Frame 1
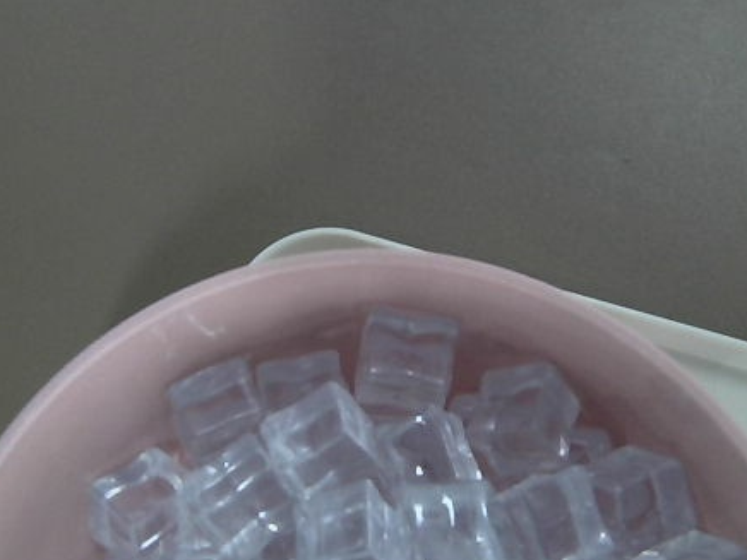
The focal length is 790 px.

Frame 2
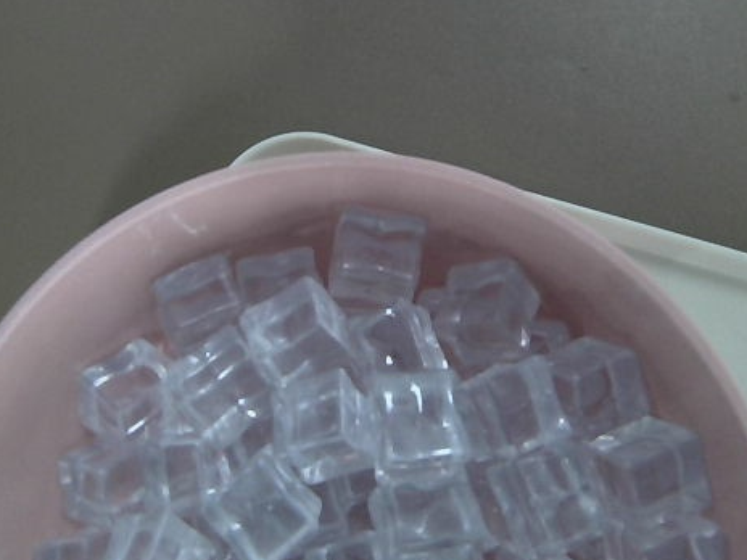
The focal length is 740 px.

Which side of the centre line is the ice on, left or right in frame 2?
right
